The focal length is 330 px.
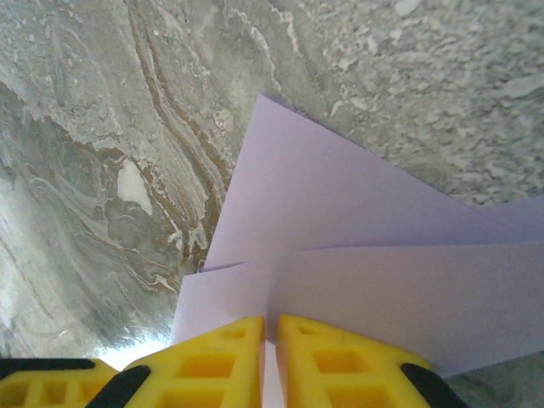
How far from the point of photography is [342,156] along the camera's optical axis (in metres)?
0.069

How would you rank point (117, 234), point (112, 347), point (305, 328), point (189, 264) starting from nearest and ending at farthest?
point (305, 328)
point (189, 264)
point (117, 234)
point (112, 347)

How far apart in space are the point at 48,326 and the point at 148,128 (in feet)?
0.680

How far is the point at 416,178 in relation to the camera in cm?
6.2

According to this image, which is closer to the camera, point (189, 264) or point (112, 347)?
point (189, 264)

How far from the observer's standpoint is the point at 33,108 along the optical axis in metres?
0.155

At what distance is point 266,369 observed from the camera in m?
0.102

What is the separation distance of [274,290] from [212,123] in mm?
48

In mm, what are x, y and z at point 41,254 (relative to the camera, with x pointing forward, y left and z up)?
(202, 142, -31)

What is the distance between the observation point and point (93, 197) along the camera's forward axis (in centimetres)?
14.2

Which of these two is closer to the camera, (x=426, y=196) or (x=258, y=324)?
(x=426, y=196)

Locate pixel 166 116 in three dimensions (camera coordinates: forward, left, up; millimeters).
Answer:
(100, 32, 26)

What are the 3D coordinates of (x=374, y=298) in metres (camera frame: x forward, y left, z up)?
(0.071, -0.022, -0.020)

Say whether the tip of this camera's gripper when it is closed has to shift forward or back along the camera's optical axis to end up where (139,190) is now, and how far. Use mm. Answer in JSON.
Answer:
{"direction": "forward", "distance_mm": 25}

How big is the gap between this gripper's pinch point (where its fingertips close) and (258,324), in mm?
13

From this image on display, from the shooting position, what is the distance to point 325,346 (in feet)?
0.234

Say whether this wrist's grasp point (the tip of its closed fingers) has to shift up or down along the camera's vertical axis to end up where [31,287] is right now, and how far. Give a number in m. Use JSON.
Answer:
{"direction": "down", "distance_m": 0.024}

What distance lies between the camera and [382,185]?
0.064 m

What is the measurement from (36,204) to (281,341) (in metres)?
0.174

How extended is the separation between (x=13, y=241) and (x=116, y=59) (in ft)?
0.637

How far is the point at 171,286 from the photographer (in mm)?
122

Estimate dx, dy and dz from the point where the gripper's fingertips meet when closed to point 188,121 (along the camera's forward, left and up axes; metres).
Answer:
(0.002, 0.025, 0.059)

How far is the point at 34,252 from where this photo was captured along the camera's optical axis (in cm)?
20.8

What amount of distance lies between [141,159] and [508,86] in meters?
0.103

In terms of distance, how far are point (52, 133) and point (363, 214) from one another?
0.149 meters

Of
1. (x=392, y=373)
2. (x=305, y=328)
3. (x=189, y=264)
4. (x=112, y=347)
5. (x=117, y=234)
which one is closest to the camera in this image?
(x=392, y=373)
